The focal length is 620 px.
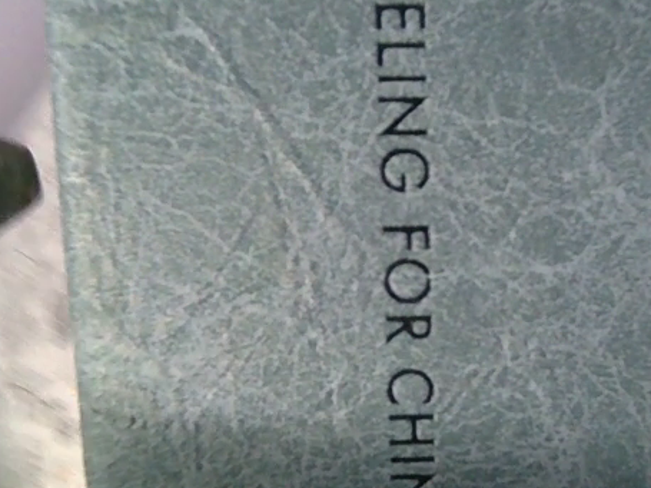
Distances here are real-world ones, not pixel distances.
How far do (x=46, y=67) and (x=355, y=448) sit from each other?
0.643 meters

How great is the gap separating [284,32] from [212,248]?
2.3 cm

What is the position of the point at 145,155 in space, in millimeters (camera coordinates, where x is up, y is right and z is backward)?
(9, -18, -66)

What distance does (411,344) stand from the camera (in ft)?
0.211

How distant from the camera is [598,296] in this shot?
61 millimetres

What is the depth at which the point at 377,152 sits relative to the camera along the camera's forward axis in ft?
0.206

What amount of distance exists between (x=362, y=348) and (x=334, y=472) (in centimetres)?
1.4

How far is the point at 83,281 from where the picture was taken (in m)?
0.067

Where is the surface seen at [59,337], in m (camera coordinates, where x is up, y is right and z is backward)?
(-0.064, -0.181, -0.446)

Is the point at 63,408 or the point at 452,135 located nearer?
the point at 452,135

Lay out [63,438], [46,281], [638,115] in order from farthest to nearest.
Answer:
1. [46,281]
2. [63,438]
3. [638,115]

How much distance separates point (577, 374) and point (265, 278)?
0.035m

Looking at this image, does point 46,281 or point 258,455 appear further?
point 46,281

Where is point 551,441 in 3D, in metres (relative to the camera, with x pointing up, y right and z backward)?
(-0.022, 0.025, -0.064)

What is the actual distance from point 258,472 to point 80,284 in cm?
2.7

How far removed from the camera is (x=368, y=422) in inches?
2.59

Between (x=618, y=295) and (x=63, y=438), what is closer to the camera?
(x=618, y=295)

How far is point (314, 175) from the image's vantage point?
64 millimetres

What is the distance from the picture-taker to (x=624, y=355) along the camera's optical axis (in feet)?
0.202

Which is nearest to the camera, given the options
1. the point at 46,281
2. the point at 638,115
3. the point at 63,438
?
the point at 638,115

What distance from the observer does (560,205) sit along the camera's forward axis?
6.1 centimetres

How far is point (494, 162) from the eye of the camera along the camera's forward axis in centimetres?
6.1
